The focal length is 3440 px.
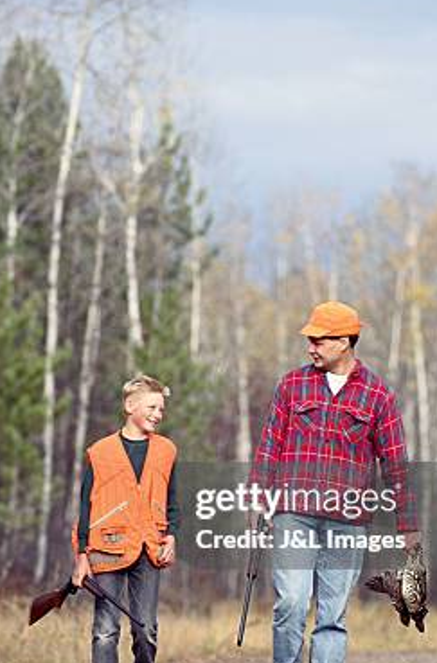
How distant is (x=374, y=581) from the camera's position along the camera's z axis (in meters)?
18.4

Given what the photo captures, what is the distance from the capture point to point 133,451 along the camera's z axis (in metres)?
17.7

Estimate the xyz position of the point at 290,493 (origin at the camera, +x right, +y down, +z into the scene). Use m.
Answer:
(0.37, 0.83, 17.65)

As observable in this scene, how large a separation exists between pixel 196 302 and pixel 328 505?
183ft

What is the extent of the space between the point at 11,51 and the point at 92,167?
3.72m

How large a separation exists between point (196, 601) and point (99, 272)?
2038 centimetres

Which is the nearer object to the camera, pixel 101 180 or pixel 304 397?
pixel 304 397

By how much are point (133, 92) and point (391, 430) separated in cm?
4597

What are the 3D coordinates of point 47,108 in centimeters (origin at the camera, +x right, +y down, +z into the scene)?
(-331, -432, 6658)

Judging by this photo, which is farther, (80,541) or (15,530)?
(15,530)

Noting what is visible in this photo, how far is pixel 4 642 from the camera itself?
84.2 ft

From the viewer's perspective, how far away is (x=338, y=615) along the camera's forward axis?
1792 centimetres

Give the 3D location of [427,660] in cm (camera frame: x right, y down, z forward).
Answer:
(202, 318, 3318)

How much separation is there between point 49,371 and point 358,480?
38860 mm

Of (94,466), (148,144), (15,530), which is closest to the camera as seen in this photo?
(94,466)

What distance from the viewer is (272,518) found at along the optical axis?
1771 centimetres

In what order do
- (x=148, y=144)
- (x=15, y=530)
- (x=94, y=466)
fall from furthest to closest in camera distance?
(x=148, y=144) → (x=15, y=530) → (x=94, y=466)

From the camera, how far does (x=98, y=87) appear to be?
6270 cm

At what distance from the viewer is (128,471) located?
17.5 m

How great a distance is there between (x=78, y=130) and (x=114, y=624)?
150ft

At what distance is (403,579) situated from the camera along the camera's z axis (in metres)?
18.1

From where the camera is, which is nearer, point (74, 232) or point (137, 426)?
point (137, 426)

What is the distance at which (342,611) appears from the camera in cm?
1799
